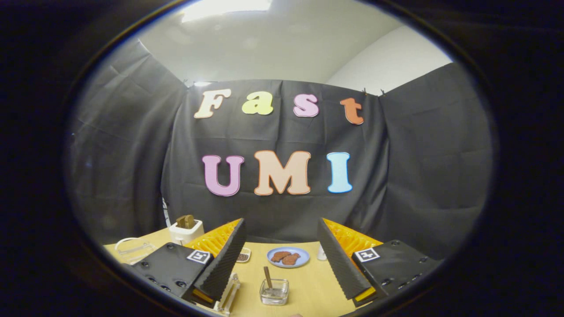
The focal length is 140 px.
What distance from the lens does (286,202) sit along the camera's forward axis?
0.870 metres

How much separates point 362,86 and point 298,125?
3.634 feet

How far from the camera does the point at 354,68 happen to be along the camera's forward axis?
1369mm

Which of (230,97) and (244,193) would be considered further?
(230,97)

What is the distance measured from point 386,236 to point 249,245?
952mm

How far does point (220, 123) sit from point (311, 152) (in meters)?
0.701

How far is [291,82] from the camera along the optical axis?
1.086m

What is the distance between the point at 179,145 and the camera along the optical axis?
0.870 meters

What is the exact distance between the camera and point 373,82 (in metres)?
1.063

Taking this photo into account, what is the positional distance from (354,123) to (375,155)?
0.338 meters

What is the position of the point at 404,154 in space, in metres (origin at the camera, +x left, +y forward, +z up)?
(-0.844, 0.747, 0.081)

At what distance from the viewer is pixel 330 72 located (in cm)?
191.8

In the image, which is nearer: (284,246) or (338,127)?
(284,246)

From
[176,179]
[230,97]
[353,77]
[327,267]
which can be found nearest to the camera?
[327,267]

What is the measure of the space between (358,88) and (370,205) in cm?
151.3

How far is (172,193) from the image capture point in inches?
32.15

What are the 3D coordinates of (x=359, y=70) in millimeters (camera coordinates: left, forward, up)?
(-964, 1266, 1387)

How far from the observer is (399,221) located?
66.2 cm

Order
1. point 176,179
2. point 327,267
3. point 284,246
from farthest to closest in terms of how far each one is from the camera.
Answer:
point 176,179 > point 284,246 > point 327,267

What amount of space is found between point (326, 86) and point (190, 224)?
152.2 centimetres

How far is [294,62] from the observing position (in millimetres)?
1718

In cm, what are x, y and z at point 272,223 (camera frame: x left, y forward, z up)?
(7.4, 84.4, -42.6)

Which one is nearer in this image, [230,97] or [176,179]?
[176,179]
